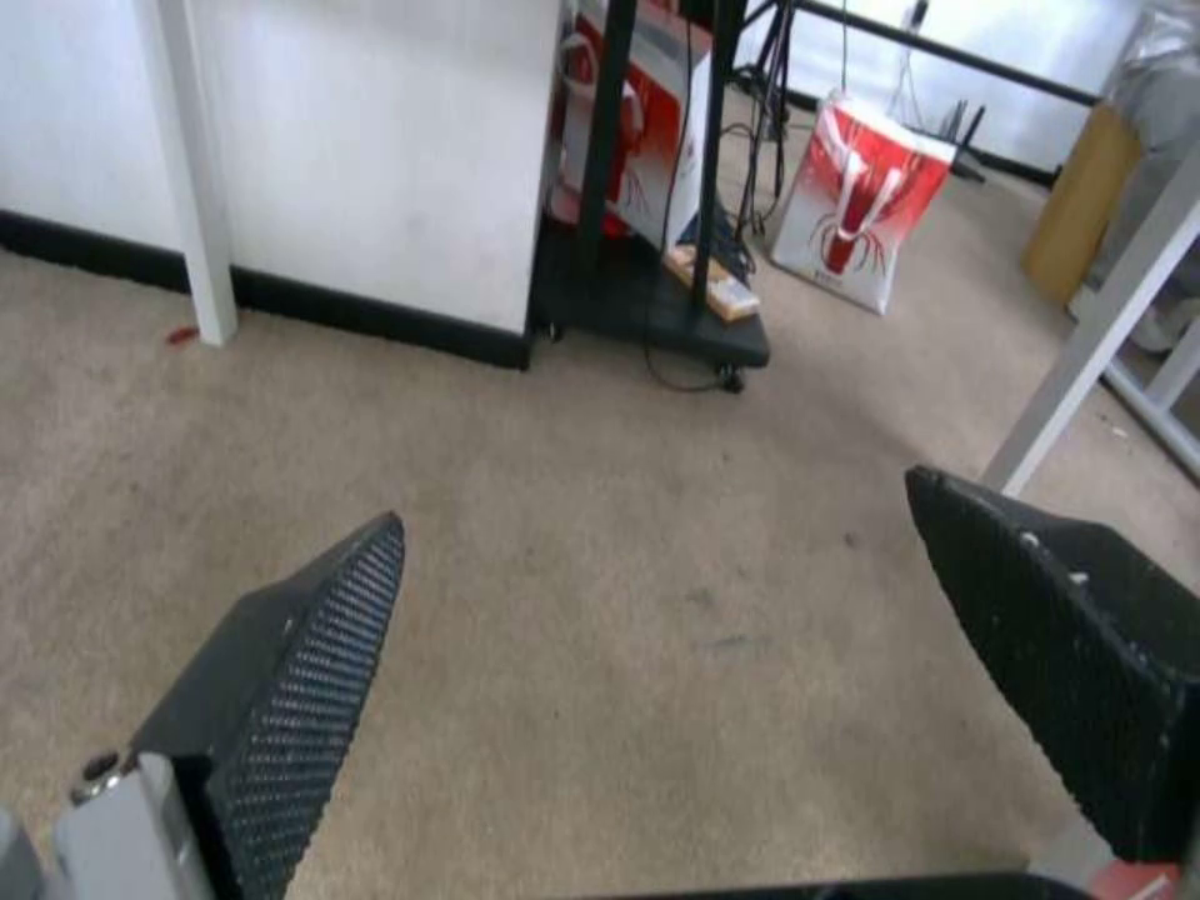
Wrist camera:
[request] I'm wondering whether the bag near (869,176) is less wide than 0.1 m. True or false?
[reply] false
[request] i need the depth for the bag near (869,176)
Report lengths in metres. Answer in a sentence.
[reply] The bag near (869,176) sits 1.32 m from the camera.
